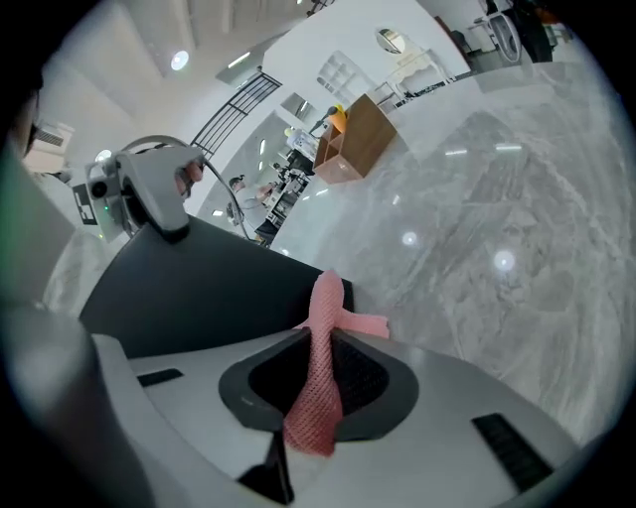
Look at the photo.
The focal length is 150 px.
Between the spot at pixel (298,186) and the pink cloth near (321,347), the object deeper in the scene is the spot at pixel (298,186).
Between the spot at pixel (406,140) and the spot at pixel (332,141), the one lying at greater depth is the spot at pixel (332,141).
Relative to the spot at pixel (317,280), the spot at pixel (367,237) is further back by 0.065 meters.
As far as I can tell, the spot at pixel (205,201) is 3.276 meters from the camera.
A string stretched from the pink cloth near (321,347) to the spot at pixel (350,297) would measure 0.077 meters.
From the viewpoint of this photo, the spot at pixel (350,297) is 0.166 meters away.
